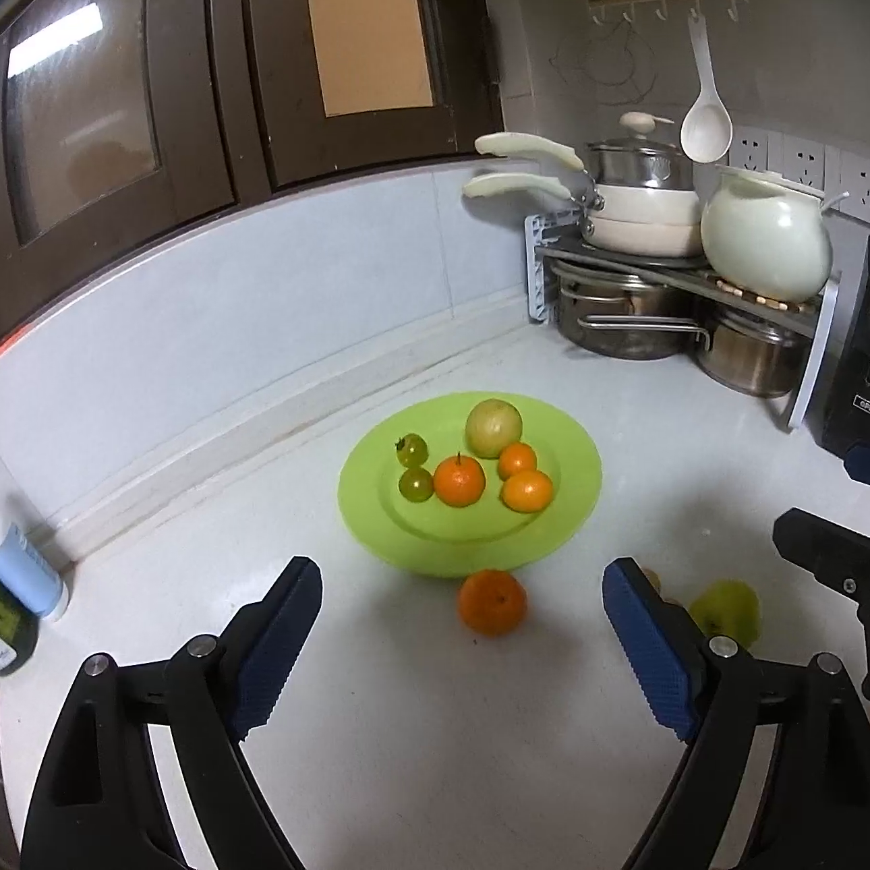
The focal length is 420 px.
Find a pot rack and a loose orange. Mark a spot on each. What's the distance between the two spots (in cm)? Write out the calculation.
Pot rack: at (647, 270), depth ≈ 39.5 cm
Loose orange: at (492, 602), depth ≈ 22.9 cm
Gap in the image plane ≈ 34.3 cm
Depth gap = 39.5 − 22.9 = 16.6 cm
Distance = √(gap in the image plane² + depth gap²) = √(34.3² + 16.6²) = 38.1 cm
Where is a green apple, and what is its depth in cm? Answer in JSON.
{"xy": [727, 609], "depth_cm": 18.8}
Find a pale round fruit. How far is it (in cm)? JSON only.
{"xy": [494, 429], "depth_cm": 34.3}
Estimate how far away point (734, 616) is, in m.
0.183
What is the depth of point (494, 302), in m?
0.555
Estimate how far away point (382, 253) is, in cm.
42.7
